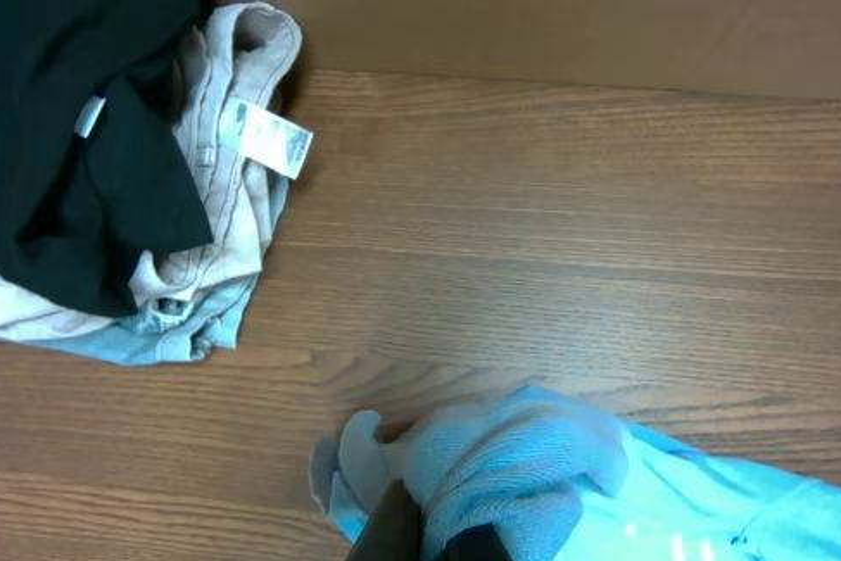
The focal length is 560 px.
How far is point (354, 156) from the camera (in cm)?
48.4
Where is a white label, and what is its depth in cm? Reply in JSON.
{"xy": [263, 135], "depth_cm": 40.7}
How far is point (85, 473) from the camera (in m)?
0.44
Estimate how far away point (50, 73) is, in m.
0.33
